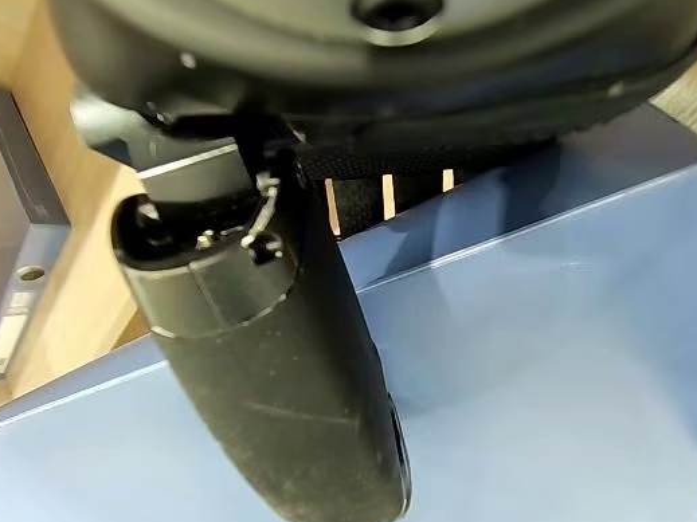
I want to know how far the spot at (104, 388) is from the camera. around 4.6 in
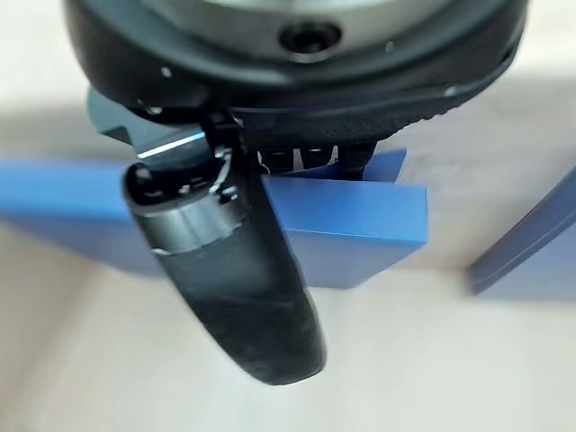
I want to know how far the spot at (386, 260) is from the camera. around 6.1 in
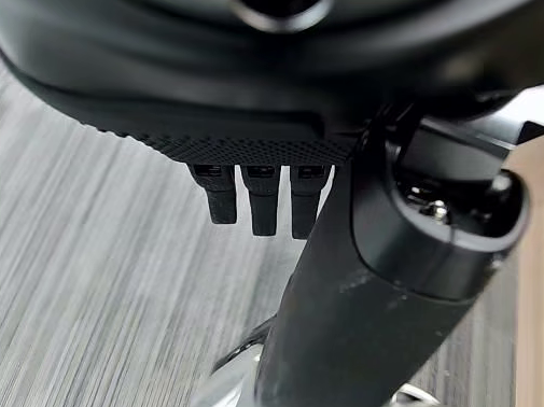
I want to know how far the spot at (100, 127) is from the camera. around 2.6 in
